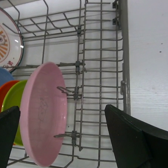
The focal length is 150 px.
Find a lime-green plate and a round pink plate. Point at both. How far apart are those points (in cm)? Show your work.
Lime-green plate: pixel (13, 96), depth ≈ 29.1 cm
Round pink plate: pixel (44, 114), depth ≈ 30.7 cm
Offset across the image ≈ 7.0 cm
Depth offset = 30.7 - 29.1 = 1.6 cm
Straight-line distance = √(offset across the image² + depth offset²) = √(7.0² + 1.6²) = 7.2 cm
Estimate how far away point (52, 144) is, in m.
0.307
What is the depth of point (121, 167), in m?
0.107
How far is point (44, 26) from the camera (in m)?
0.494
